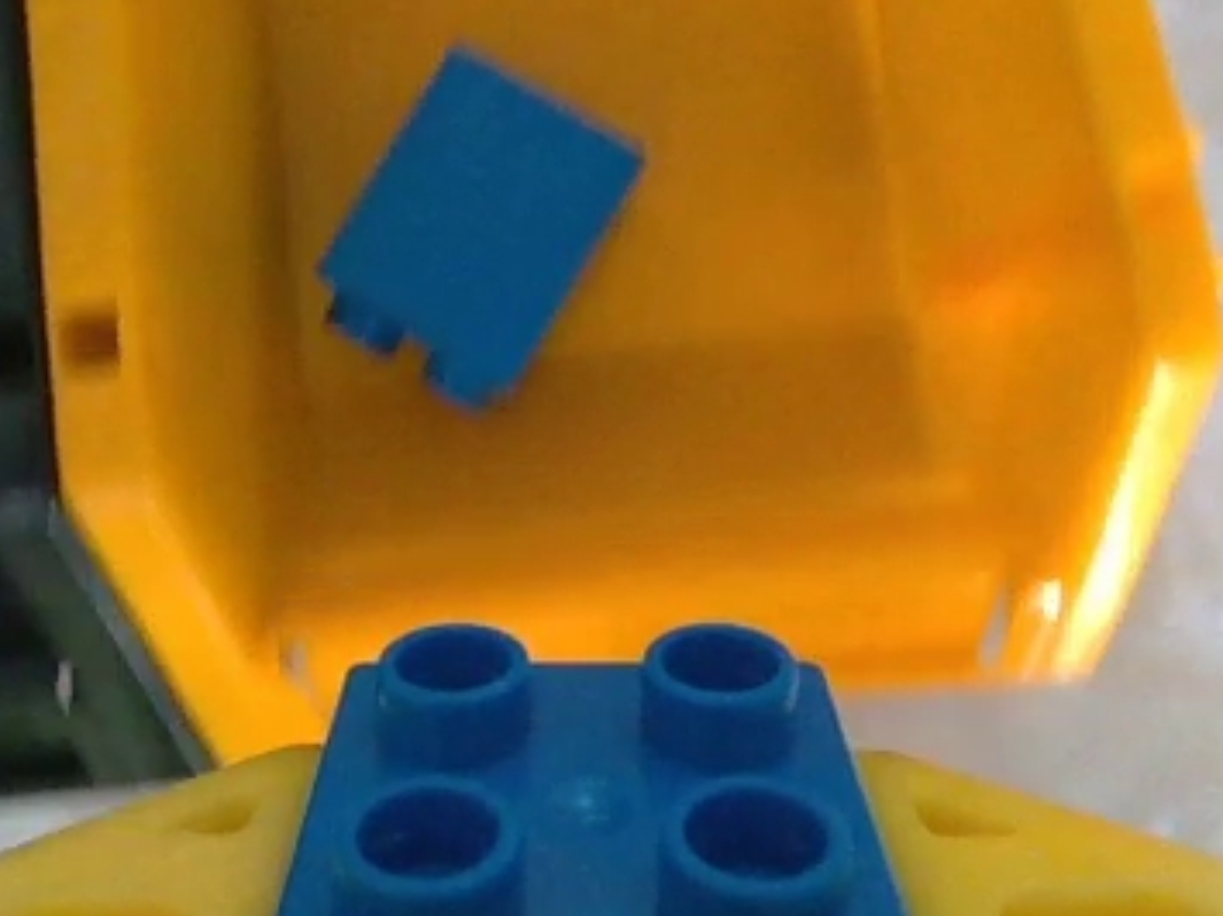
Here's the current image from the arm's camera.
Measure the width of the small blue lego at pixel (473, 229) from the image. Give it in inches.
Best guess: 1.2 inches.
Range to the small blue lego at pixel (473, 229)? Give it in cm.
The depth is 18.5 centimetres.
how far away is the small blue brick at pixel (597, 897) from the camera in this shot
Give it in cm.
Looks like 6.5 centimetres.
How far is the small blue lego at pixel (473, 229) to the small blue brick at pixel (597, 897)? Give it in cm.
About 12.7 centimetres.
